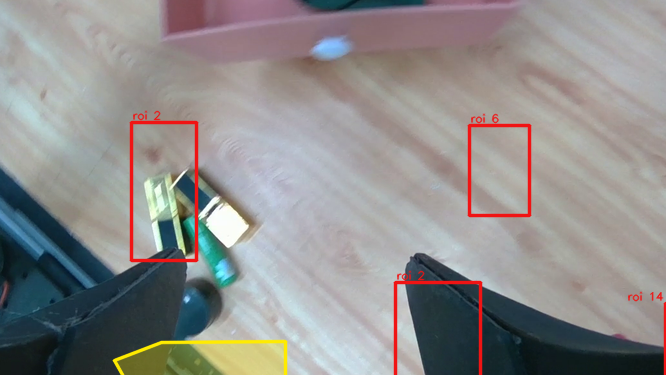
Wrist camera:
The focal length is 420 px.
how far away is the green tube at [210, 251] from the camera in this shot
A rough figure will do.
14 inches
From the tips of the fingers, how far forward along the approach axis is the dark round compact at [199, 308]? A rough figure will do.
3 inches
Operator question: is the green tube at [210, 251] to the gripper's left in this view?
yep
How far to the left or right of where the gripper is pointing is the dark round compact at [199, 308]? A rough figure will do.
left: 3 inches
